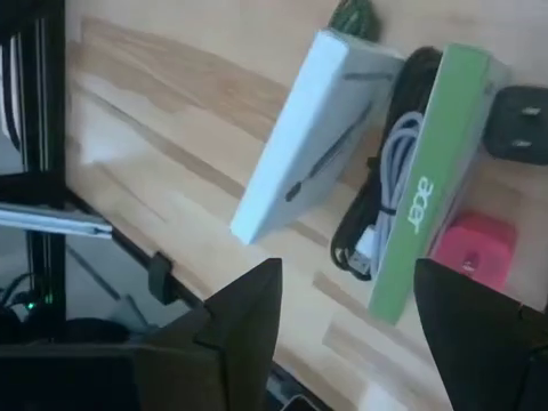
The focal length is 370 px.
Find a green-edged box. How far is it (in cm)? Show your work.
Location: (433, 171)
Endpoints: (389, 322), (479, 48)
Apparent size = √((479 - 389)² + (322 - 48)²) = 288 px
True size ≈ 11.4 cm
Depth = focal length × true size / apparent size = 370 × 11.4 / 288 = 14.6 cm
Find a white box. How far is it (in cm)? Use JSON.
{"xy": [296, 137], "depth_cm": 17.1}
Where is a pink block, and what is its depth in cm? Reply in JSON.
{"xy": [475, 250], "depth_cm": 18.1}
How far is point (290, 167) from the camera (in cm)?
17.9
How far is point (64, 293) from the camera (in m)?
0.579
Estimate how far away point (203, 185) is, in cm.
33.7
